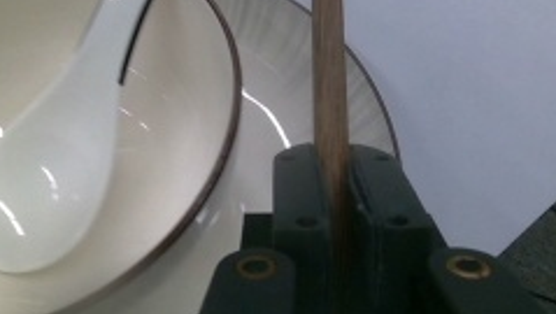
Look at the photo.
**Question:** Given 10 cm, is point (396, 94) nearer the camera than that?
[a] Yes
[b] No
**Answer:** b

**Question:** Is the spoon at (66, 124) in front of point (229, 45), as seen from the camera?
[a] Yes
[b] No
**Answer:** b

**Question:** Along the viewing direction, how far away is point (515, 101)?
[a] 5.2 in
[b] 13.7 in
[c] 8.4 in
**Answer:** c

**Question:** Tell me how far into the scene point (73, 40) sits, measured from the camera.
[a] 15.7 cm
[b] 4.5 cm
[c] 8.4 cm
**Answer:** a

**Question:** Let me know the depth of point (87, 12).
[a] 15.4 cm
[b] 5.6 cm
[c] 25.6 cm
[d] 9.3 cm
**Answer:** a

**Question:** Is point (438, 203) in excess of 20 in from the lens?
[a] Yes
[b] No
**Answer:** b

